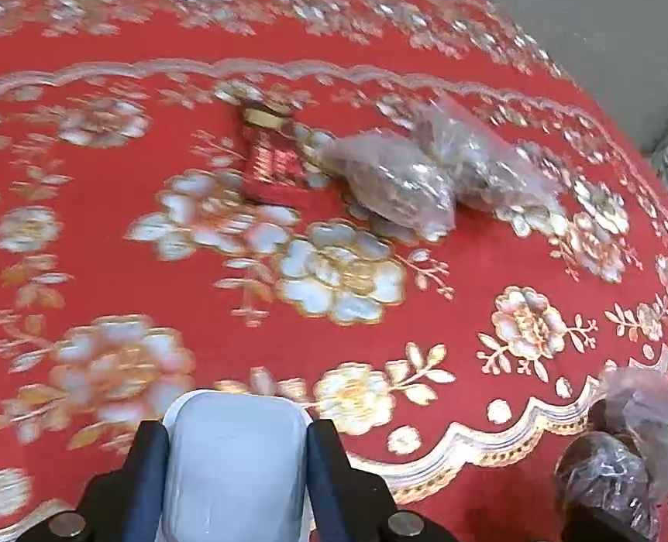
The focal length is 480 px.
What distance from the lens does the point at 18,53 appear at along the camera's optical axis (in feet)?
0.839

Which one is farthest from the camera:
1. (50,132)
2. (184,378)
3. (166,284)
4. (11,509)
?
(50,132)

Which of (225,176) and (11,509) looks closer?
(11,509)

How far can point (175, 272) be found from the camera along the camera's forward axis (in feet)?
0.620

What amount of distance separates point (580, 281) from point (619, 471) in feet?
0.592

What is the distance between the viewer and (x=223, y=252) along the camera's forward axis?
0.203 m

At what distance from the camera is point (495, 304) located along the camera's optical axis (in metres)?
0.237

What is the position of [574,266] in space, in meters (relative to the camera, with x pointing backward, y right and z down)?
(-0.282, 0.157, -0.006)

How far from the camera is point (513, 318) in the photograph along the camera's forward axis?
23.6 cm

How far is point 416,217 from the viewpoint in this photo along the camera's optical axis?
0.224 metres

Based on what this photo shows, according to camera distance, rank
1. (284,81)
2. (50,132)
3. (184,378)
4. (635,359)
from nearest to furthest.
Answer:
(184,378) < (50,132) < (635,359) < (284,81)

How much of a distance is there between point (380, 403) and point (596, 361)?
14.5 centimetres

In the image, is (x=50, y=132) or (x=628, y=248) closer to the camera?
(x=50, y=132)

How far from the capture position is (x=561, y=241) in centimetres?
29.4

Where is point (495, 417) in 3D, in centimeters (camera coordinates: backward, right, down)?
(-19.7, 7.4, 6.2)

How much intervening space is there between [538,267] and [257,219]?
0.549ft

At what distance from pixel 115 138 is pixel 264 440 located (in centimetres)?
18.8

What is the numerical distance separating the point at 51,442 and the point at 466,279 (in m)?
0.202

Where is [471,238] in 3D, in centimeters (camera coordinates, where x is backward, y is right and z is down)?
(-26.2, 7.8, -1.9)

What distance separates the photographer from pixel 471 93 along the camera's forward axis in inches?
15.05

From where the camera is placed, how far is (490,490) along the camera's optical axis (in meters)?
0.176

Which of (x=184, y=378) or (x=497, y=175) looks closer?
(x=184, y=378)

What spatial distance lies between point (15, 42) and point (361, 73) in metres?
0.258
